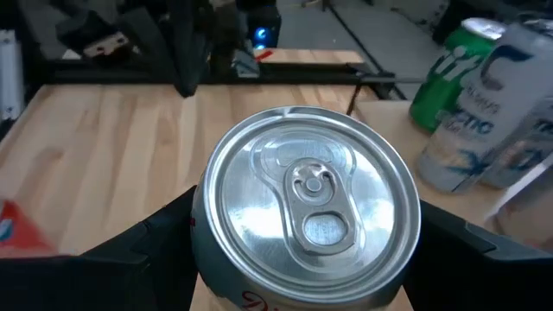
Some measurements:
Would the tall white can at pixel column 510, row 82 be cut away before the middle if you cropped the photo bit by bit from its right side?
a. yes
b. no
a. yes
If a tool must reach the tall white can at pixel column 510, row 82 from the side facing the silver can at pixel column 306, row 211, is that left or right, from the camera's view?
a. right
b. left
b. left
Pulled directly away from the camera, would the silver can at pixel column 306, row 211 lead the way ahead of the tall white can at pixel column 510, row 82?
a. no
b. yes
a. no
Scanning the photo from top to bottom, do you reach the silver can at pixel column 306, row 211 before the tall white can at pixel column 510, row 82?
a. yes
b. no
b. no
